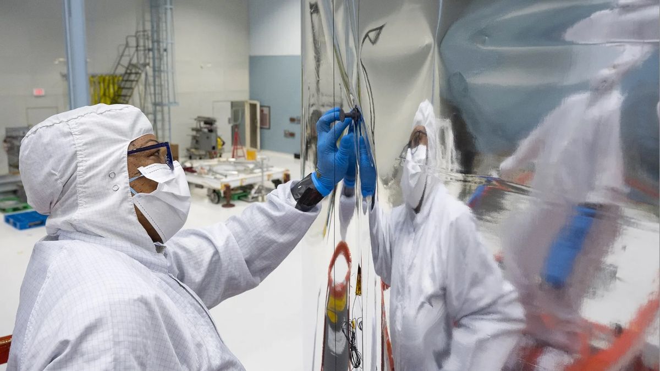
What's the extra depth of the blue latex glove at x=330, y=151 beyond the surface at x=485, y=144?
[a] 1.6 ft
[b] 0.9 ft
a
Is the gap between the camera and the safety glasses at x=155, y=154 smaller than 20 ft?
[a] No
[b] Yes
b
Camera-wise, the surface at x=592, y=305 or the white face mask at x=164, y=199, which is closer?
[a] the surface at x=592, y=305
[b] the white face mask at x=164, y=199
a
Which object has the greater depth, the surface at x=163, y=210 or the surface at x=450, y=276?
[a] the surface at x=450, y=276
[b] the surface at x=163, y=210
b
